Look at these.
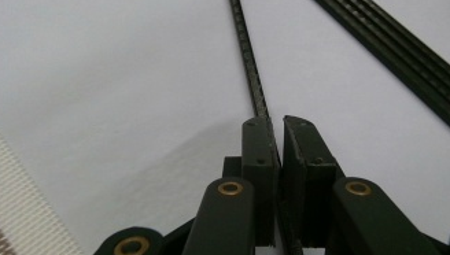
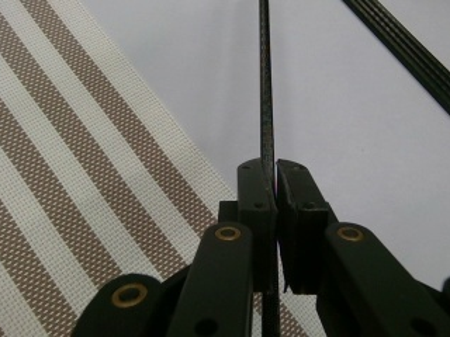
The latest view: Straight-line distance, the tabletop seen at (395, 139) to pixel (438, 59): 69 mm.
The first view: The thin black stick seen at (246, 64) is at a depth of 127 mm.
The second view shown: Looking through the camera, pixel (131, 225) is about 138 mm away.
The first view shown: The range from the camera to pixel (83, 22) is 133 mm.
